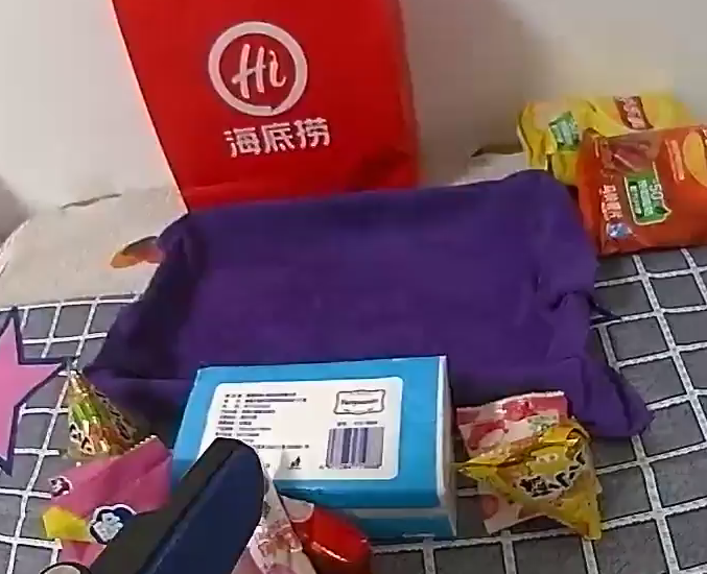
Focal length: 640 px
Input: Looking at this photo, what's the depth of point (411, 526)?
Output: 32.5 centimeters
Input: How far back from the lens is point (502, 529)?
Output: 32.7 centimeters
Input: distance from camera to point (566, 116)?
Output: 53.9 centimeters
